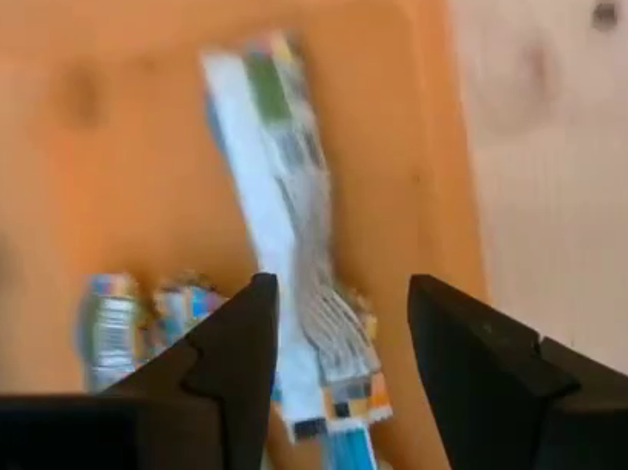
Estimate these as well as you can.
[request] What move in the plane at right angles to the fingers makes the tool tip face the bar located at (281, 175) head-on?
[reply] Left by 1.5 centimetres, up by 1.0 centimetres
